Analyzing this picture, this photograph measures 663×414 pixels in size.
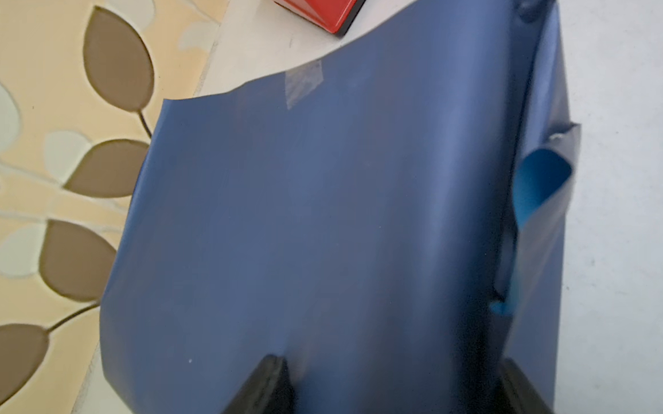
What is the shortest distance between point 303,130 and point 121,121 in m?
0.45

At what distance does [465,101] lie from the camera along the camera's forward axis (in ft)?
0.27

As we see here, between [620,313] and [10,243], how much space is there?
54.1 centimetres

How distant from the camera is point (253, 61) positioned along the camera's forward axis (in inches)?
15.68

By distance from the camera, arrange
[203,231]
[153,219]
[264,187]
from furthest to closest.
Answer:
[153,219], [203,231], [264,187]

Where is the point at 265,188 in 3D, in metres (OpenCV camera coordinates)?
(-0.022, -0.007, 0.141)

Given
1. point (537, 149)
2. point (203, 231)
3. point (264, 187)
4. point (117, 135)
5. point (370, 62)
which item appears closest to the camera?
point (537, 149)

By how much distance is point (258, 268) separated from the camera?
0.417ft

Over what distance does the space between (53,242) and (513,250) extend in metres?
0.52

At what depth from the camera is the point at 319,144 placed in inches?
4.89

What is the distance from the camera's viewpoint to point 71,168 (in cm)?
48.2

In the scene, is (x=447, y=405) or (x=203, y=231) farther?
(x=203, y=231)

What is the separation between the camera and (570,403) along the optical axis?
116 millimetres

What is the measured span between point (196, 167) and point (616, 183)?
176 millimetres

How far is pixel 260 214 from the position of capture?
13.8cm

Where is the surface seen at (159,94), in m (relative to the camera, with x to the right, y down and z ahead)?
(-0.217, -0.139, 0.526)

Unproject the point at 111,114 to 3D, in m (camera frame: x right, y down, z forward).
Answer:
(-0.258, -0.106, 0.498)

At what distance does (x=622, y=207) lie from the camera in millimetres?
115

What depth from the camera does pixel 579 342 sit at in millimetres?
117

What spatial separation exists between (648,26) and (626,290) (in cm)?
9.1

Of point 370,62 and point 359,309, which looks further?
point 370,62

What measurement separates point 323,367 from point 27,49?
1.691ft
